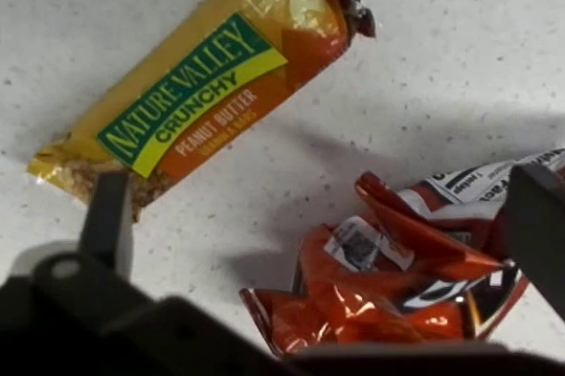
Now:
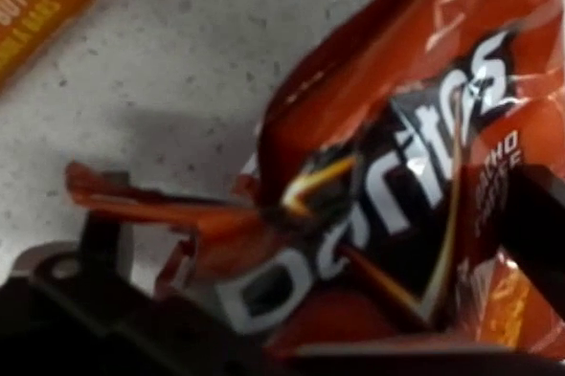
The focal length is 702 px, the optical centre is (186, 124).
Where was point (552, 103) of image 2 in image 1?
hidden
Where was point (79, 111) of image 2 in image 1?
[238, 168]
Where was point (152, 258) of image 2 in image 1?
[276, 263]
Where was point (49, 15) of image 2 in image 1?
[249, 119]
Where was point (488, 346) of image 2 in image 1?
on the gripper
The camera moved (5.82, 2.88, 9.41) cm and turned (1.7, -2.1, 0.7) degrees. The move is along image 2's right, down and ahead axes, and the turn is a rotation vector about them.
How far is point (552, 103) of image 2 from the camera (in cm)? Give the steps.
In image 1: hidden, so can't triangulate
Estimated depth ≈ 14.6 cm
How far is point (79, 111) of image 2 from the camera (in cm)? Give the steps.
In image 1: (238, 168)
Lens distortion: small
With the camera's turn undone = (238, 168) rotated by (-1.7, 2.1, -0.7) degrees = (265, 188)
Disparity in x = 265 - 79 = 186 px
Pixels from centre = 265 - 186 = 79 px
Depth = (focal length * move right - pixels from centre * move ahead) / disparity = (702 * 5.82 - 79 * 9.41) / 186 = (4085.64 - 743.39) / 186 = 3342.25 / 186 = 18.0 cm
